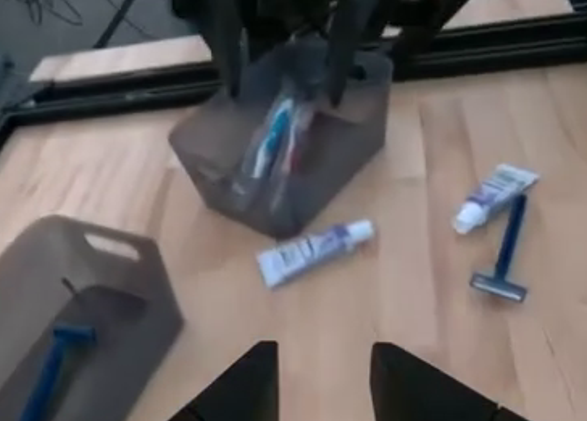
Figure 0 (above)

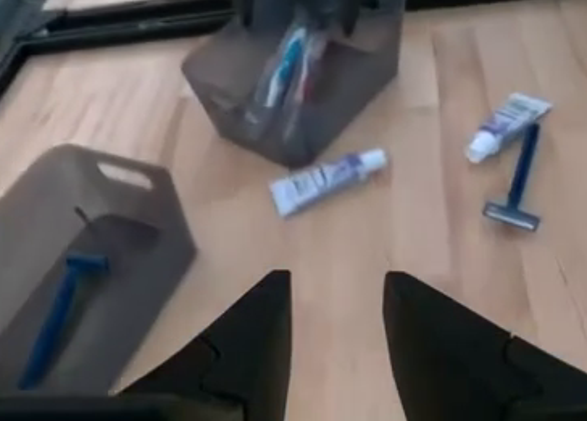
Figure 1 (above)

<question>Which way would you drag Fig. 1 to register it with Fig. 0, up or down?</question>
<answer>Down</answer>
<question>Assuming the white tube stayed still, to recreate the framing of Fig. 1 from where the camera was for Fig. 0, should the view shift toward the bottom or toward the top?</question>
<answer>Toward the bottom</answer>
